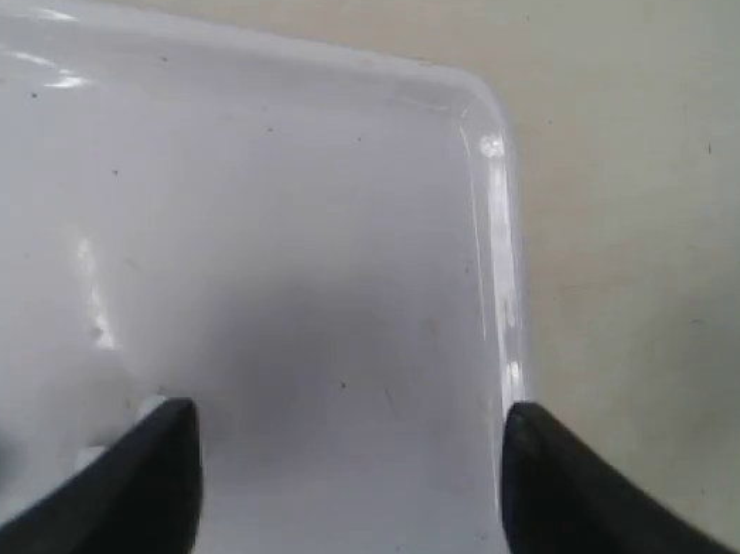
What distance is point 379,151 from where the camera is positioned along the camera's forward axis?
243mm

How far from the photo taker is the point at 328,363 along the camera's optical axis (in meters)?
0.223

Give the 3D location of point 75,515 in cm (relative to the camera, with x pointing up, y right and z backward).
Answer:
(-2.7, -3.3, -7.9)

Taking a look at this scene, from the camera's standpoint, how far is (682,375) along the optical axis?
39.0cm

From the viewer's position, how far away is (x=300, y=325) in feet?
0.711

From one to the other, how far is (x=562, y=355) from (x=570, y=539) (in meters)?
0.233

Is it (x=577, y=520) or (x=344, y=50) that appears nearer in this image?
(x=577, y=520)

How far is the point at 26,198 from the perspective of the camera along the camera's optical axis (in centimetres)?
16.5

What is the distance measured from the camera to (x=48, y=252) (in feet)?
0.550

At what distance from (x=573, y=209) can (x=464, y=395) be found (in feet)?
0.375

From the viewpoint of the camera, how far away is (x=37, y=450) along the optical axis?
164mm

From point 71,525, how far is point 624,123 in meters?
0.348

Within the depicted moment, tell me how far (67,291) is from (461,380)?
15.0cm

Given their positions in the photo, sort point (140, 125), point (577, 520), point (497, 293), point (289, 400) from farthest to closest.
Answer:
point (497, 293) → point (289, 400) → point (140, 125) → point (577, 520)

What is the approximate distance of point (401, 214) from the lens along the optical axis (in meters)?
0.249

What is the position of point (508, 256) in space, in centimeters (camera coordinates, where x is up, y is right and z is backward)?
(0.8, 5.6, -28.4)

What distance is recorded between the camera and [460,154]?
0.272 m

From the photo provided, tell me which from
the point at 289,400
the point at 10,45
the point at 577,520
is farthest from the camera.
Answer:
the point at 289,400

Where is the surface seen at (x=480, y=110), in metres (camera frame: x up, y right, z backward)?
(0.065, 0.043, -0.274)

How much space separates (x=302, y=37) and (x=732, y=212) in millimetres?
334

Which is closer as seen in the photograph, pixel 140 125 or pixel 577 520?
pixel 577 520

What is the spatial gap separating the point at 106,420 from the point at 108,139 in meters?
0.072

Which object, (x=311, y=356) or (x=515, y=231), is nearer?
(x=311, y=356)
